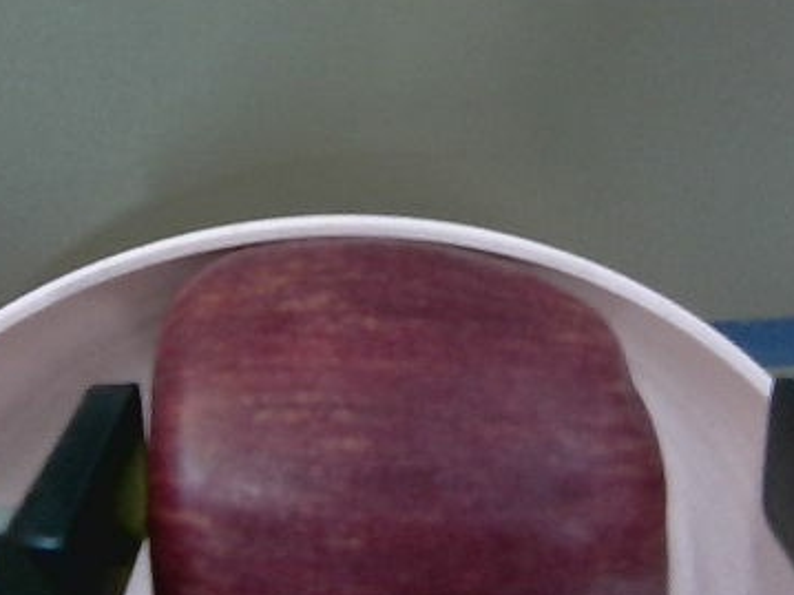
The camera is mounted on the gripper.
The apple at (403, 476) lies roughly 1.4 in from the fingertips.
